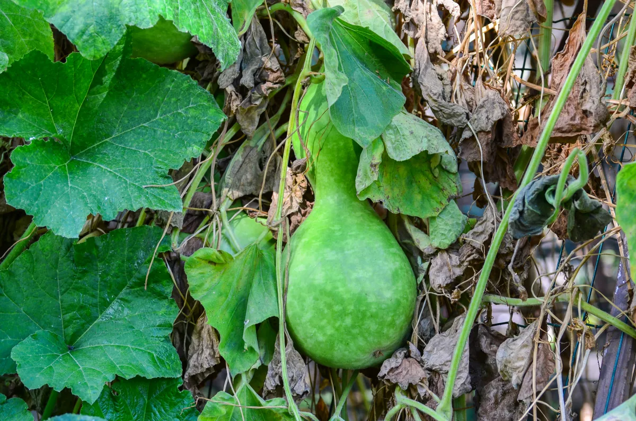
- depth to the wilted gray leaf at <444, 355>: 943 mm.
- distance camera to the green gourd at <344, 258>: 942 mm.
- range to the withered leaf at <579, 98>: 921 mm.
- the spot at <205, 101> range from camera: 970 mm.
